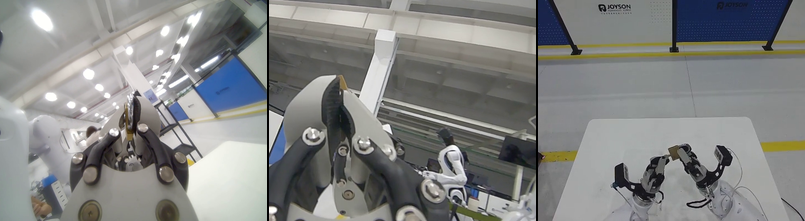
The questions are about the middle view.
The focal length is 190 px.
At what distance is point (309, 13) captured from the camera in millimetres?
7150

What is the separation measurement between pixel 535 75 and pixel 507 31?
69.32 inches

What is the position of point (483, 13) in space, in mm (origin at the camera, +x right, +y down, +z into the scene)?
(3100, -3766, 8074)

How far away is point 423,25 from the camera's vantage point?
720.6 centimetres

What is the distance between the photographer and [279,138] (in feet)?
10.553

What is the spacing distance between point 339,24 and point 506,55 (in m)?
6.172

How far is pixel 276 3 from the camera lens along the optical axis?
7.205 meters

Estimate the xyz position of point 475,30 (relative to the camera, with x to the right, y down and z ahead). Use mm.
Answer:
(2493, -2770, 7224)

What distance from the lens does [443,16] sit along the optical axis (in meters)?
7.313

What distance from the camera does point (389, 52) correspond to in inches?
285.25

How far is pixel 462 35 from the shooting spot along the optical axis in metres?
7.152

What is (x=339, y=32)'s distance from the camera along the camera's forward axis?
7.595 meters

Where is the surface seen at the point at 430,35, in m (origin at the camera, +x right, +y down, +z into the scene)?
(0.984, -2.663, 7.106)

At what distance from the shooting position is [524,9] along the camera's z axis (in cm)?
774.8
